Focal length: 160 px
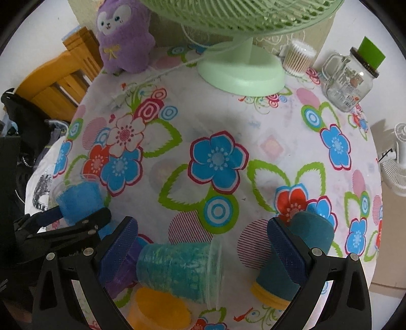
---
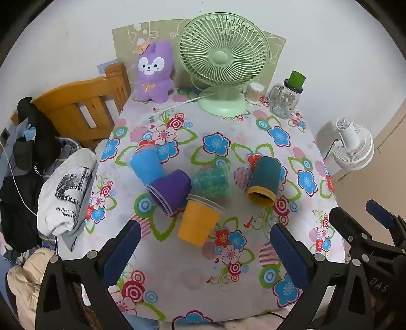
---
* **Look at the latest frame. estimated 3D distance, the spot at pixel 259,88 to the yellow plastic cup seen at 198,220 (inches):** 19.4
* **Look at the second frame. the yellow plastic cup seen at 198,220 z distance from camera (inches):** 10.2
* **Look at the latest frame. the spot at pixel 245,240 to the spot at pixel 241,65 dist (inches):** 15.2
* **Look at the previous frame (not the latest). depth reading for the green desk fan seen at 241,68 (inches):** 8.6
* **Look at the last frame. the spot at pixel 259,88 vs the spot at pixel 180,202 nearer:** spot at pixel 180,202
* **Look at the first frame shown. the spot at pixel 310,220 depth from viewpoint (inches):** 5.1
